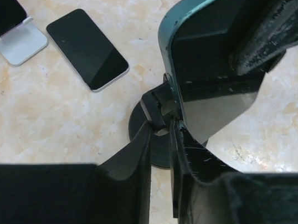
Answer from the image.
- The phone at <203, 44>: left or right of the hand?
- The answer is right.
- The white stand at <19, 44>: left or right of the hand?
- The answer is left.
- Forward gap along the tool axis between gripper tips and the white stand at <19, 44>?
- About 8.6 in.
